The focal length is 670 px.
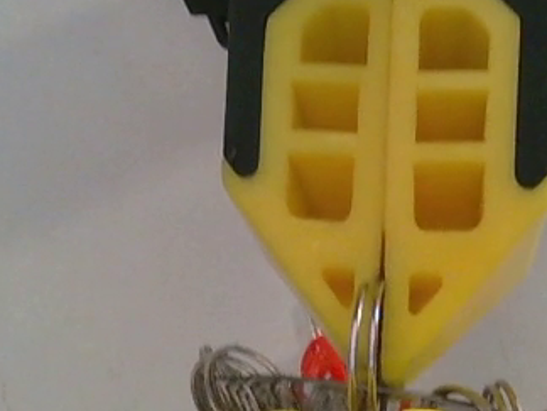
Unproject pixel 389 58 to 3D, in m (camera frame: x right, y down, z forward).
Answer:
(0.018, -0.022, 0.100)

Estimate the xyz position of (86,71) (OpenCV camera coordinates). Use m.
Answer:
(-0.107, -0.077, 0.394)

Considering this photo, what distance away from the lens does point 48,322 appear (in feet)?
1.095

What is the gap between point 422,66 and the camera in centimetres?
10.4

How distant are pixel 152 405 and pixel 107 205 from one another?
107 mm

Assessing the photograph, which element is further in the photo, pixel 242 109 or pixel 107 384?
pixel 107 384

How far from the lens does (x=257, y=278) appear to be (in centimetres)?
31.4

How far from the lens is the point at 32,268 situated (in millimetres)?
349

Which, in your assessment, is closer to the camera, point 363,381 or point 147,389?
point 363,381

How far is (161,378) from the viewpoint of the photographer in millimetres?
307

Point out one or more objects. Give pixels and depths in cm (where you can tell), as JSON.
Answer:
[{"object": "red plastic tag", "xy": [324, 356]}, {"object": "white bench", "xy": [0, 215], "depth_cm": 36.8}]

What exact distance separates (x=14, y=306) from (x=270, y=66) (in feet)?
0.917

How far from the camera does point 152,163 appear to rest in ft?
1.167

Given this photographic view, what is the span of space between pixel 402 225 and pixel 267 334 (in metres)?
0.214

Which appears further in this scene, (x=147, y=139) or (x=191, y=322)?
(x=147, y=139)

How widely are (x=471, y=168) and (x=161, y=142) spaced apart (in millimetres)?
280

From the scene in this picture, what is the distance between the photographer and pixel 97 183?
0.359 m

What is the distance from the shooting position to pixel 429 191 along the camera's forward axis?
9.9cm
